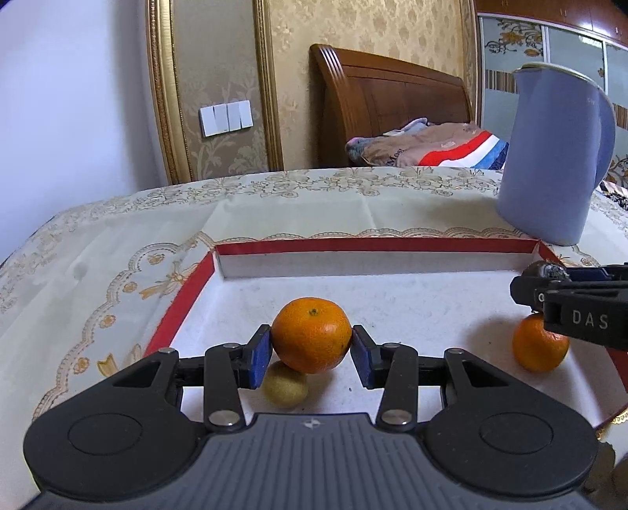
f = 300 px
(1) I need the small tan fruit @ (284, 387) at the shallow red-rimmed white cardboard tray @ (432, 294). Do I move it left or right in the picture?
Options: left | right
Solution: right
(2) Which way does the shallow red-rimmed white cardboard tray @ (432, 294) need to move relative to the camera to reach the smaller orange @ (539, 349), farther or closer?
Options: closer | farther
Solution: closer
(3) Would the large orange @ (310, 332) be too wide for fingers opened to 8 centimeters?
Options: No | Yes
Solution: No
